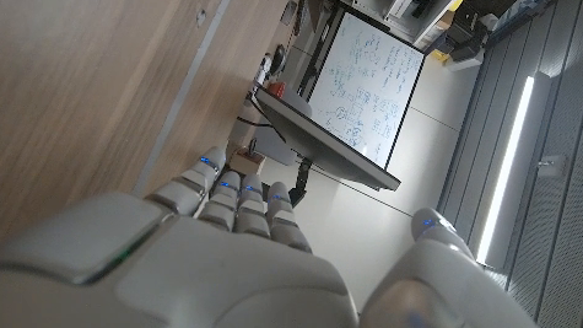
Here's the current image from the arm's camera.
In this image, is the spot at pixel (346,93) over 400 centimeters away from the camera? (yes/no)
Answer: No
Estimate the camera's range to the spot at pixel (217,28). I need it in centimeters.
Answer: 31.6 centimeters
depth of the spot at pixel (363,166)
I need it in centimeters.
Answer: 58.3 centimeters
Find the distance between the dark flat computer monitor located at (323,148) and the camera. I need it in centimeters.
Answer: 60.0 centimeters
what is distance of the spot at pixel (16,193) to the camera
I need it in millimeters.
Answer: 160 millimeters
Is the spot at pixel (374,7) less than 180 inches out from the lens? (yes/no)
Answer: Yes
